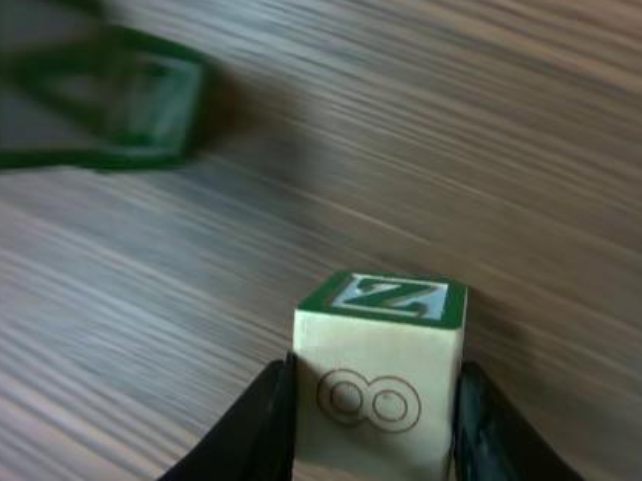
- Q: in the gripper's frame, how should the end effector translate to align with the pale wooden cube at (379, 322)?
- About 0.001 metres to the right and 0.018 metres up.
